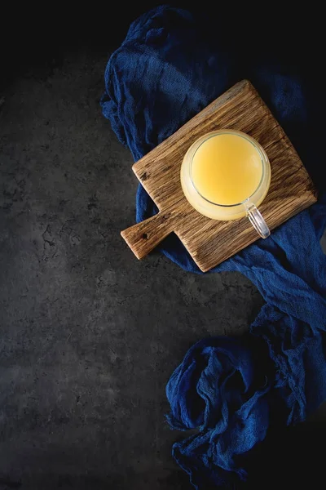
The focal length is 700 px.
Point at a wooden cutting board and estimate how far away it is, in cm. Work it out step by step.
Position in the image: (190, 220)
Endpoints: (134, 253), (281, 129)
Size in the image = √((281 - 134)² + (253 - 129)²) = 192 px
Actual size ≈ 20.3 cm
Depth = focal length · actual size / size in the image = 700 · 20.3 / 192 = 74.0 cm
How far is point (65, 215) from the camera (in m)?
0.829
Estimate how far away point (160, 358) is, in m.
0.827
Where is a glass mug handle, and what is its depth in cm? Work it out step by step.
Position in the image: (257, 220)
Endpoints: (246, 202), (266, 237)
Size in the image = √((266 - 246)² + (237 - 202)²) = 40 px
Actual size ≈ 3.9 cm
Depth = focal length · actual size / size in the image = 700 · 3.9 / 40 = 68.2 cm
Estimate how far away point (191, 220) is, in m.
0.744
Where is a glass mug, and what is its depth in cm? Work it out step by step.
Position in the image: (227, 177)
Endpoints: (200, 137), (266, 237)
Size in the image = √((266 - 200)² + (237 - 137)²) = 120 px
Actual size ≈ 11.8 cm
Depth = focal length · actual size / size in the image = 700 · 11.8 / 120 = 68.8 cm
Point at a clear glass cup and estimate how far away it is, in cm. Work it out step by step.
Position in the image: (228, 208)
Endpoints: (187, 151), (270, 232)
Size in the image = √((270 - 187)² + (232 - 151)²) = 116 px
Actual size ≈ 11.5 cm
Depth = focal length · actual size / size in the image = 700 · 11.5 / 116 = 69.4 cm
